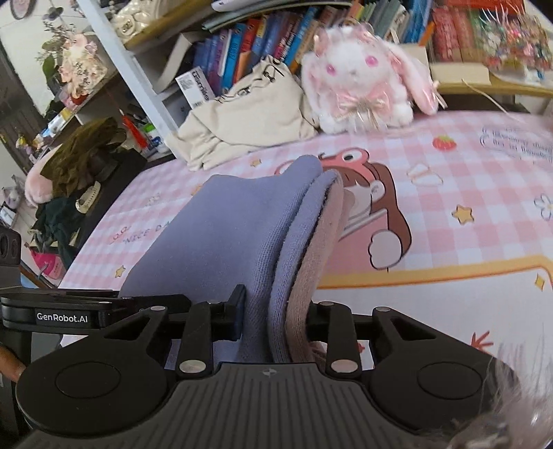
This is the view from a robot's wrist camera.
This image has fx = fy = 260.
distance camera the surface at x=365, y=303 197 mm
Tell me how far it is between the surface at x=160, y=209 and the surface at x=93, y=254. 199 mm
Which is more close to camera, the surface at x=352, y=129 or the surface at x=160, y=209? the surface at x=352, y=129
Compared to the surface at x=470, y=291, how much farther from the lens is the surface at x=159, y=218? 276 mm
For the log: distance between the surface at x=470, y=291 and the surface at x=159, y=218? 460 mm
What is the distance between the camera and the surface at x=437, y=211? 223 mm
